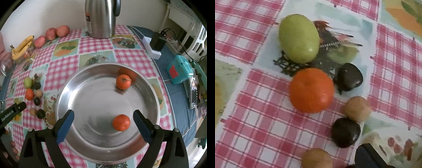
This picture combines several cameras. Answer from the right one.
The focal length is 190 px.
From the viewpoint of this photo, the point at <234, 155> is 14.8 cm away.
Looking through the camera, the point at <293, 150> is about 16.2 cm away.
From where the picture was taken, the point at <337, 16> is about 23.3 cm away.
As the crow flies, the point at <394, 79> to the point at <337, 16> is 10.3 cm.
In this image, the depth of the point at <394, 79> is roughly 21.5 cm.
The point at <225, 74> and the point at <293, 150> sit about 9.9 cm from each other.
